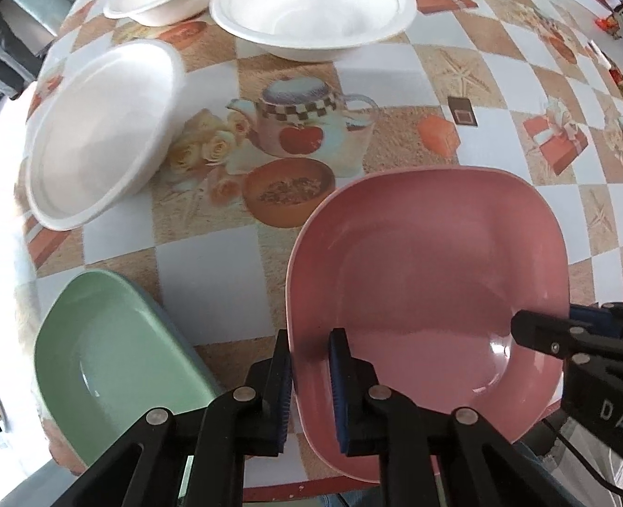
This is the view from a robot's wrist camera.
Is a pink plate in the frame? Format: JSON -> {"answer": true}
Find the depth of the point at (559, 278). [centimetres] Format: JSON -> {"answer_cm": 10.5}
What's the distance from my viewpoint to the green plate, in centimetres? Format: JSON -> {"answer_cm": 16.2}
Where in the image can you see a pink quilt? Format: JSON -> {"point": null}
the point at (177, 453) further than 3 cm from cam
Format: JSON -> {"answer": true}
